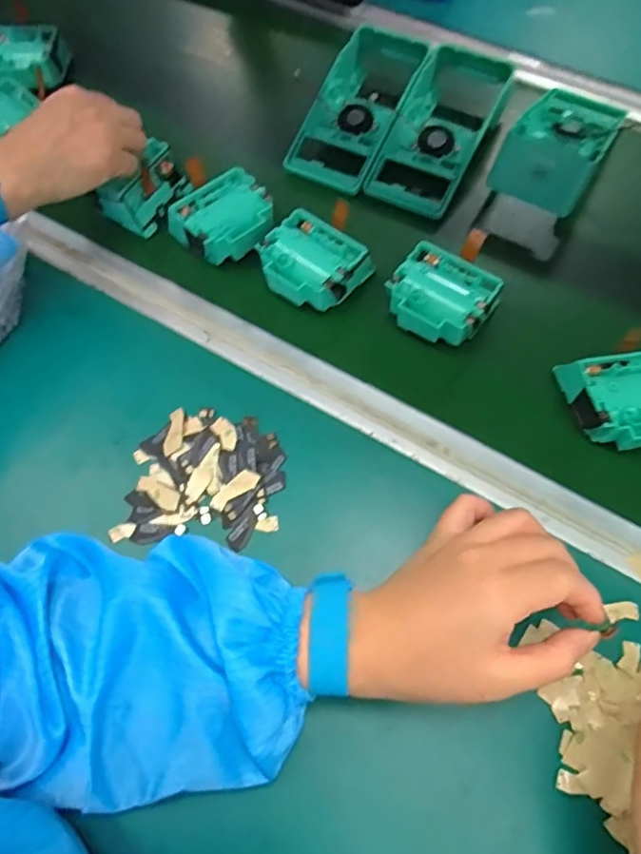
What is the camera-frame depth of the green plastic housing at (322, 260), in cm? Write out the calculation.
Opposite edges: (265, 235), (355, 290)
Real size across the view: about 8.7 cm
Size in the image = sqrt((355 - 265)^2 + (290 - 235)^2) = 105 px
Focal length: about 570 px
Distance from the camera = focal length * real size / size in the image = 570 * 8.7 / 105 = 47.2 cm
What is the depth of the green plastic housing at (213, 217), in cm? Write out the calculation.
Opposite edges: (181, 245), (265, 189)
Real size across the view: about 8.8 cm
Size in the image = sqrt((265 - 181)^2 + (245 - 189)^2) = 101 px
Distance from the camera = focal length * real size / size in the image = 570 * 8.8 / 101 = 49.7 cm
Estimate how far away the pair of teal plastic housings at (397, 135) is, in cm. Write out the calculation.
Opposite edges: (456, 46), (378, 200)
Real size across the view: about 16.9 cm
Size in the image = sqrt((456 - 378)^2 + (200 - 46)^2) = 173 px
Distance from the camera = focal length * real size / size in the image = 570 * 16.9 / 173 = 55.7 cm
